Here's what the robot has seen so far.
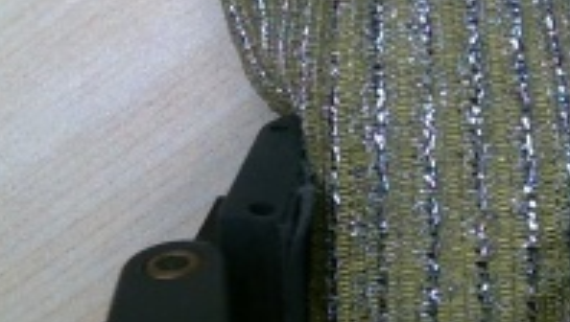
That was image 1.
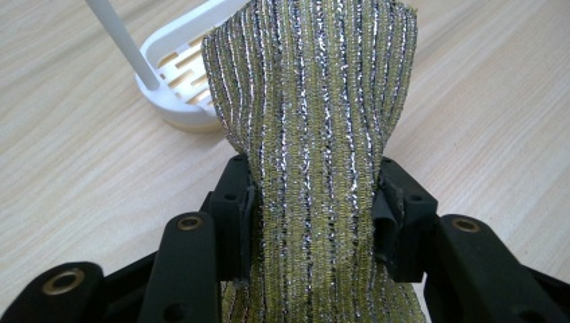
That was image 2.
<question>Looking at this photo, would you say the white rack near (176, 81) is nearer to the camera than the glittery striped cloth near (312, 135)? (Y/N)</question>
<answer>N</answer>
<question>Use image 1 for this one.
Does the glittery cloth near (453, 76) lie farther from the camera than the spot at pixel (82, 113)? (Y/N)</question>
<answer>N</answer>
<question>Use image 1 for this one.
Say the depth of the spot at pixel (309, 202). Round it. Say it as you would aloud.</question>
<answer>eight centimetres</answer>
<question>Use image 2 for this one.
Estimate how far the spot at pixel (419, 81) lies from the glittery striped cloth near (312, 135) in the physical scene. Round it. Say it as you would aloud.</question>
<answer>fifteen centimetres</answer>
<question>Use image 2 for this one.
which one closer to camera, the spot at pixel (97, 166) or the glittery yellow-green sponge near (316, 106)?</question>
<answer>the glittery yellow-green sponge near (316, 106)</answer>
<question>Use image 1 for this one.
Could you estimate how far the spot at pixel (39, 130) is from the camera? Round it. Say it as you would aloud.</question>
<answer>thirteen centimetres</answer>
